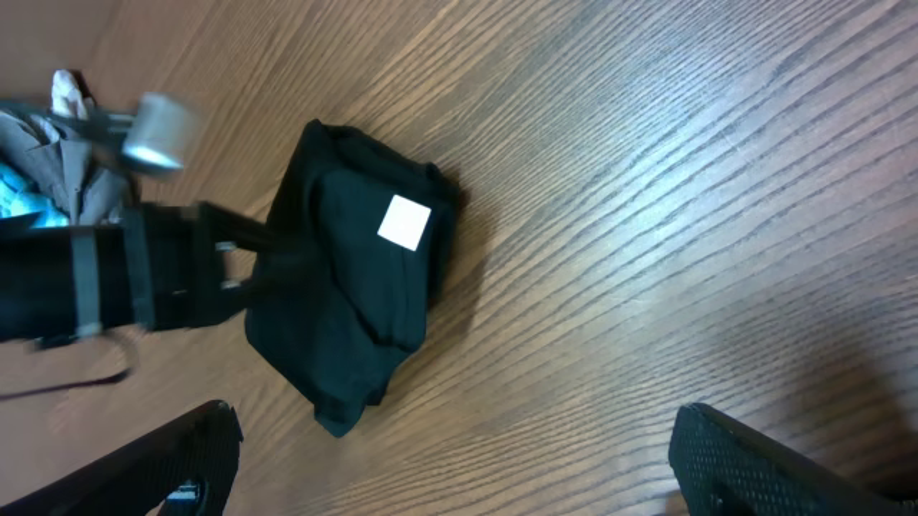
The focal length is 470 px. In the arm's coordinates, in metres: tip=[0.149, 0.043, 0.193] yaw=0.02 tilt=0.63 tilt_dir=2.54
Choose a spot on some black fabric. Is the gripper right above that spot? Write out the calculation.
Black fabric: at (336, 328)
Going straight down, the gripper lands at: (638, 293)
Offset right in the picture ≈ -0.226 m
Offset up in the picture ≈ -0.046 m
Picture right, in the arm's axes = (cos(yaw), sin(yaw)) = (cos(0.02), sin(0.02)) = (1.000, 0.020)
Picture up, in the arm's axes = (-sin(yaw), cos(yaw)) = (-0.020, 1.000)
Move = offset right · picture right + offset up · picture up = -0.226 · (1.000, 0.020) + (-0.046) · (-0.020, 1.000) = (-0.225, -0.051) m
Goal = tip + move = (0.149, 0.043) + (-0.225, -0.051) = (-0.076, -0.008) m
Length of the move = √((-0.225)² + (-0.051)²) = 0.231 m
Lined up (within 0.02 m)? 0.231 ≥ 0.02, so no
